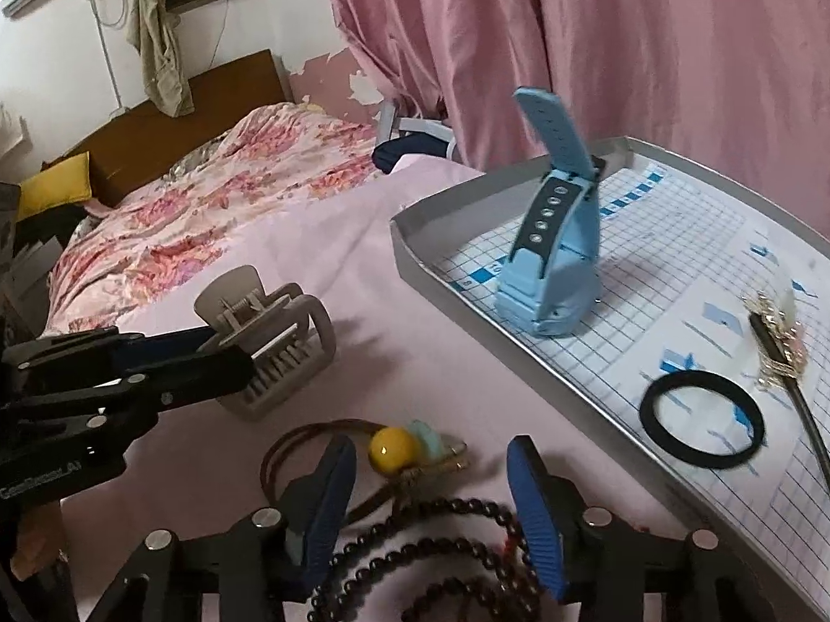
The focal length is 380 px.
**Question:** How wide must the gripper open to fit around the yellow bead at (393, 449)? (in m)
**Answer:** Approximately 0.017 m.

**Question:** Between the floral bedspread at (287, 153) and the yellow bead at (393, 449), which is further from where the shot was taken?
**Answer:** That would be the floral bedspread.

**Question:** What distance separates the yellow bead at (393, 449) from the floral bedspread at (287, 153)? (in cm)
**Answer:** Around 149.2 cm, point to point.

